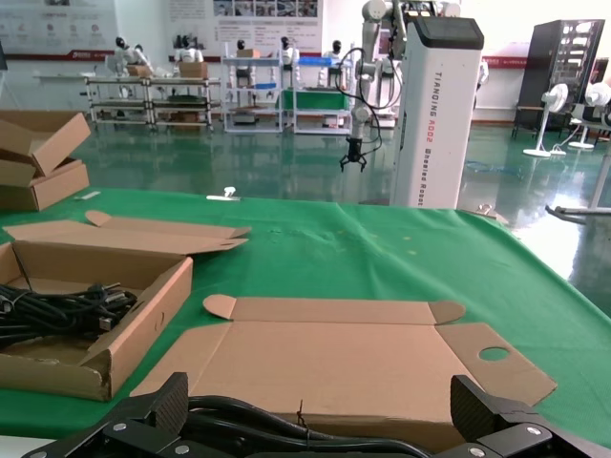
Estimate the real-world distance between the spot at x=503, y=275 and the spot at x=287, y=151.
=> distance from the spot at x=503, y=275 to the spot at x=287, y=151 is roughly 10.7 ft
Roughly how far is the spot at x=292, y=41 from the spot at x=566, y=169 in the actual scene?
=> Going straight from the spot at x=292, y=41 to the spot at x=566, y=169 covers 10.6 ft.
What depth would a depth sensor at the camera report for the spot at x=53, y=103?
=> The camera depth at the spot at x=53, y=103 is 14.5 ft.
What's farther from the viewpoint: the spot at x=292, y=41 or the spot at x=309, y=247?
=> Of the spot at x=292, y=41 and the spot at x=309, y=247, the one farther from the camera is the spot at x=292, y=41.
